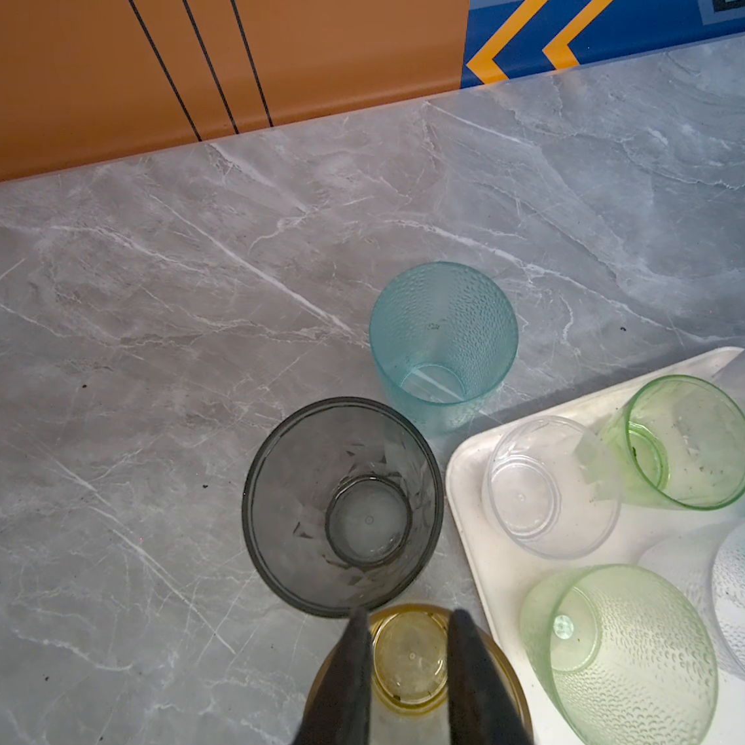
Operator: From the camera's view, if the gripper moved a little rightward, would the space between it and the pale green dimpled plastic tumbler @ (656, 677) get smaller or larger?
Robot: smaller
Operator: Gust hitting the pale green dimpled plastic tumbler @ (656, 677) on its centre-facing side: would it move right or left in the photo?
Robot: right
